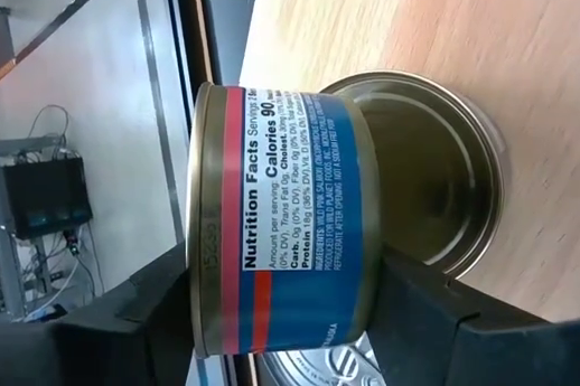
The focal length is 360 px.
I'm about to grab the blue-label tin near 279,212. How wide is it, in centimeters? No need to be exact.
About 4cm.
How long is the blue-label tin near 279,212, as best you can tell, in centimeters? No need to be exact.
Around 7cm long.
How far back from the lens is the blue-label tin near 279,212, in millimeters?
Depth: 80mm.
